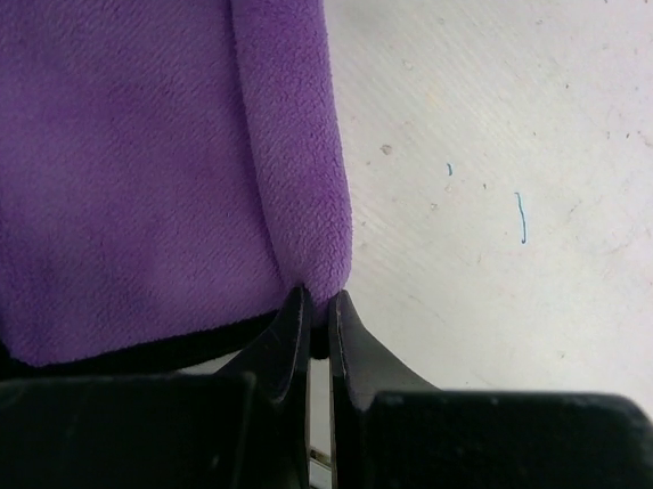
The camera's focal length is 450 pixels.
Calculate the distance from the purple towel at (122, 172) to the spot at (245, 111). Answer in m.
0.046 metres.

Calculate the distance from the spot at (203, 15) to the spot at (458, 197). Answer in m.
0.122 metres.

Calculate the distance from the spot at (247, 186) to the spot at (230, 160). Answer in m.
0.011 metres.

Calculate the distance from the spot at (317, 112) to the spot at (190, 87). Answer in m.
0.044 metres.

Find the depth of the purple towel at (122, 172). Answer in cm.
14.8 centimetres.

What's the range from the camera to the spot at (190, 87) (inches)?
5.9 inches.

